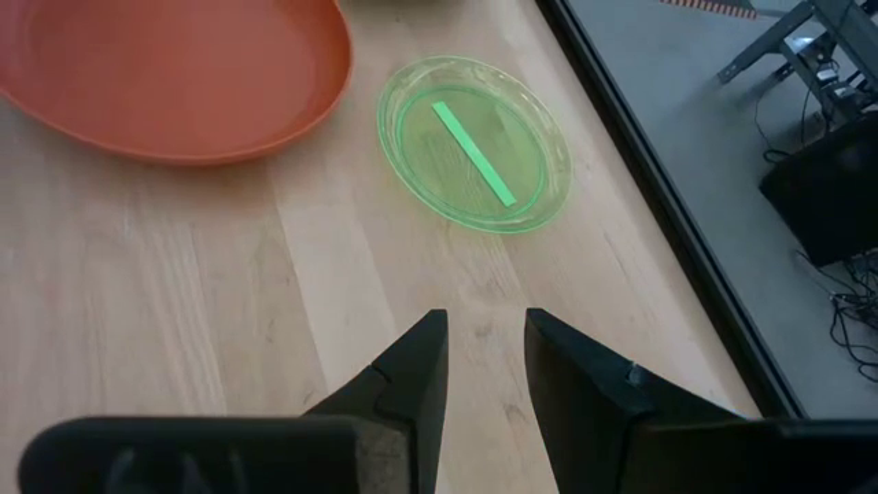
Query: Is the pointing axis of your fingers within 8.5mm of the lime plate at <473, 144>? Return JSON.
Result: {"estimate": false}
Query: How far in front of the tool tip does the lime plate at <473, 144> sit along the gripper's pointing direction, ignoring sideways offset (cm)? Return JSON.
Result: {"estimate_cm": 25.1}
